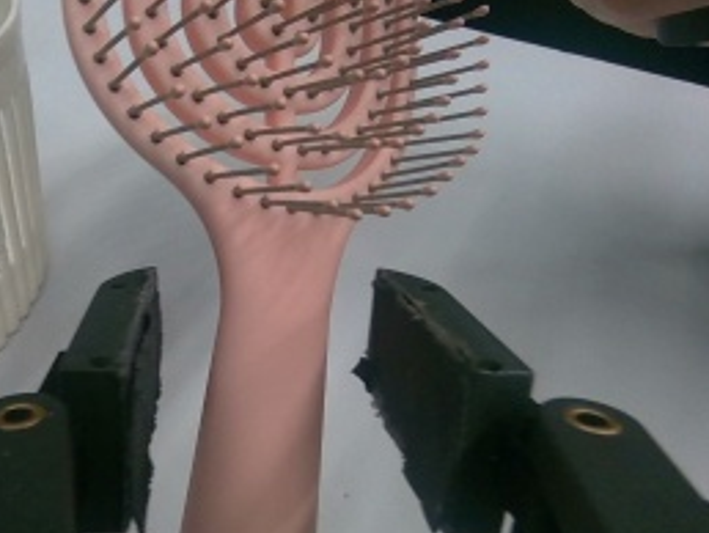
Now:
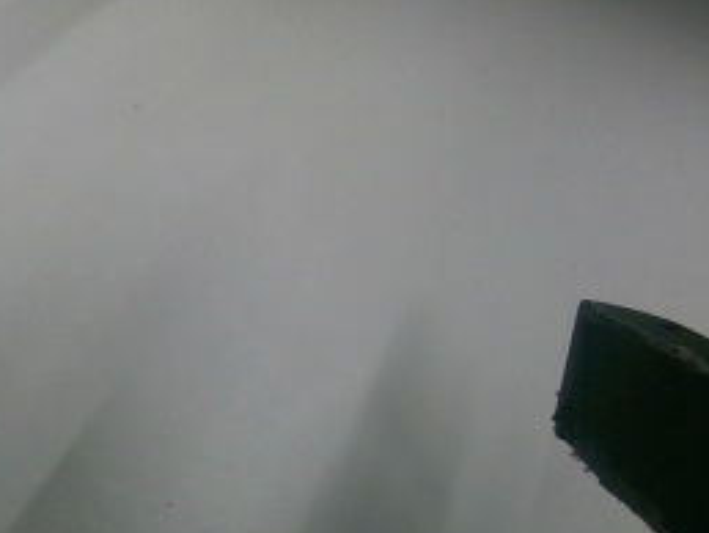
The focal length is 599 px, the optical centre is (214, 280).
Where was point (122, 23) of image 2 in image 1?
hidden
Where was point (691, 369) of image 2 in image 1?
on the gripper
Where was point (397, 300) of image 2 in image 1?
out of view
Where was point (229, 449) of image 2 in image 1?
out of view
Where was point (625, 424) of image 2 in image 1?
on the gripper
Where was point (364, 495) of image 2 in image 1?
out of view
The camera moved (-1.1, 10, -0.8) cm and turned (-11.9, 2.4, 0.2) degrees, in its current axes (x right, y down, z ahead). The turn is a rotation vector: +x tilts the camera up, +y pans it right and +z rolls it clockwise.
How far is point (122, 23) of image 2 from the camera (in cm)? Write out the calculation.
Match in image 1: hidden, so can't triangulate
Depth by eye ≈ 20.0 cm
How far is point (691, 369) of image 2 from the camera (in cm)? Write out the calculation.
Match in image 1: it moves with the camera, so can't triangulate
Depth by eye ≈ 6.8 cm
